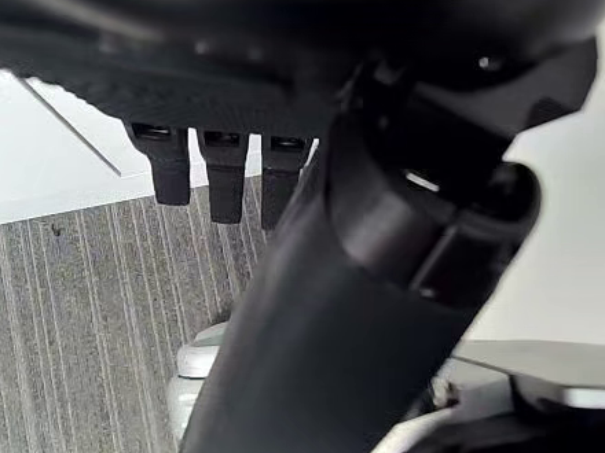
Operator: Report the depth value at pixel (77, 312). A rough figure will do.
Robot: ~60 centimetres
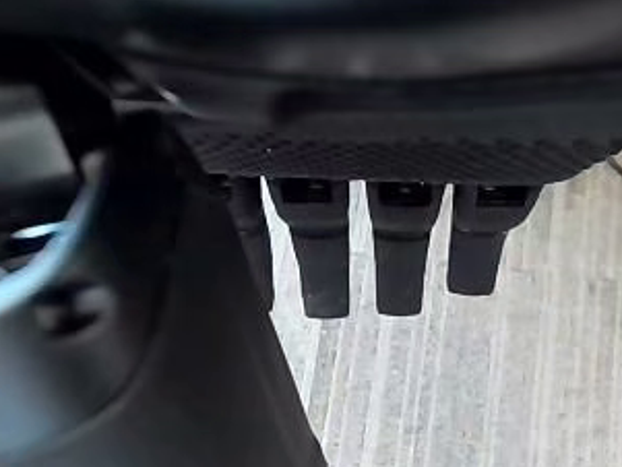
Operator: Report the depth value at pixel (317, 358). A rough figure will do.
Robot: ~62 centimetres
